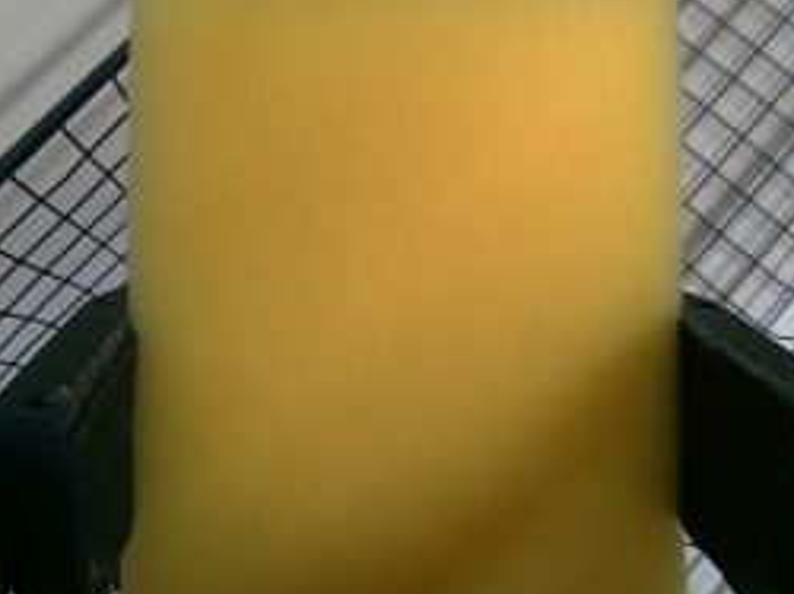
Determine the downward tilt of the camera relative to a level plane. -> 80°
